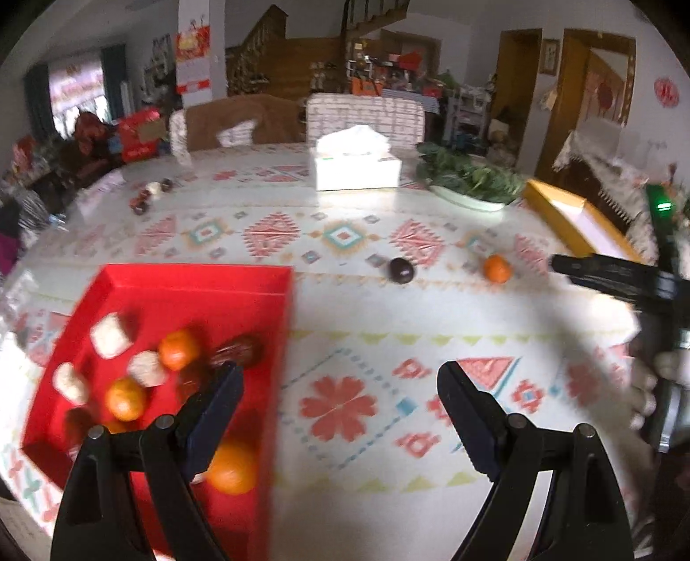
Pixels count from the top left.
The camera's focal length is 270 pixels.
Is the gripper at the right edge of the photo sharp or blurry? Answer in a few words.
It is blurry.
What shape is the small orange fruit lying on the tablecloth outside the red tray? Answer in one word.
Round
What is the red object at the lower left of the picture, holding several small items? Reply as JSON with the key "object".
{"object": "tray"}
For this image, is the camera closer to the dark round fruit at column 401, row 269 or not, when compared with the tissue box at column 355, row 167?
Yes
